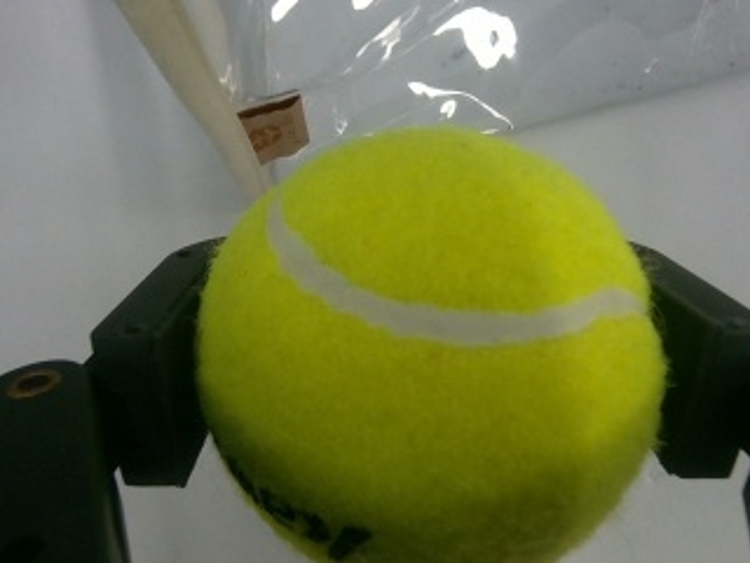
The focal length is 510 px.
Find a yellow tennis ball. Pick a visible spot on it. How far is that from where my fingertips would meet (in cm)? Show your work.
Where the fingertips would meet: pixel (411, 320), depth: about 11.2 cm
Yellow tennis ball: pixel (432, 367), depth: about 6.0 cm
Ahead = object depth - fingertip depth = 6.0 - 11.2 = -5.2 cm
Right of the fingertips: about -0.2 cm
Down from the fingertips: about 0.2 cm
Straight-line distance = sqrt(ahead^2 + right^2 + down^2) = sqrt((-5.2)^2 + (-0.2)^2 + 0.2^2) = 5.2 cm
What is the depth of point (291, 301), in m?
0.07
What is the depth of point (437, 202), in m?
0.07
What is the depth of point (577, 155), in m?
0.18
